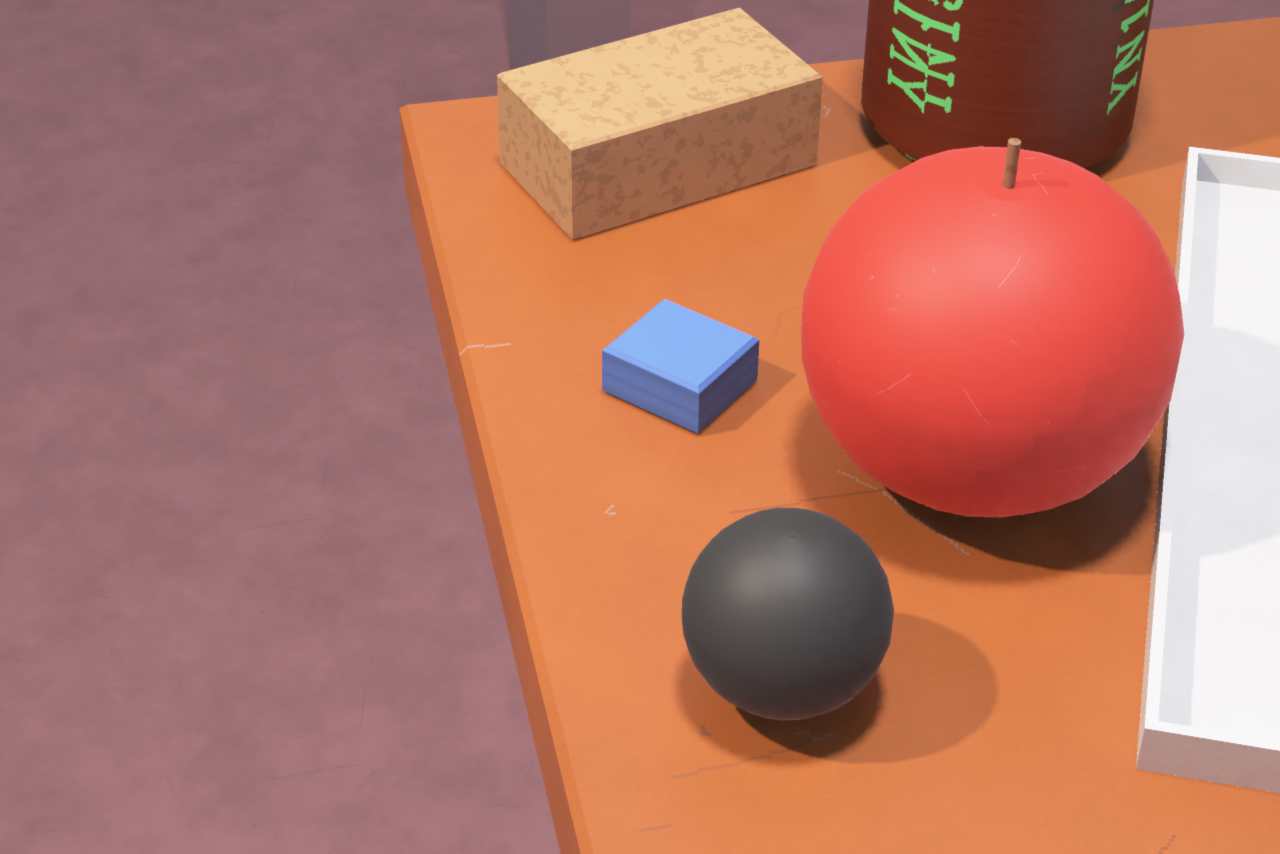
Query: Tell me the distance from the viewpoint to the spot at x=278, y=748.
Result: 66.6 in
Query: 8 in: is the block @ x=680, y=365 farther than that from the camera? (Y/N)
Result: Y
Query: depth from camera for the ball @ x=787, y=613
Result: 16.2 in
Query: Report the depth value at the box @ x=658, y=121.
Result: 21.7 in
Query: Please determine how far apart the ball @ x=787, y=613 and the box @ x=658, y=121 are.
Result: 7.0 in
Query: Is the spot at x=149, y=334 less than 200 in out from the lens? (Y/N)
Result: Y
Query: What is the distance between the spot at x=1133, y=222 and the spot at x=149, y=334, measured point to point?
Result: 67.6 in
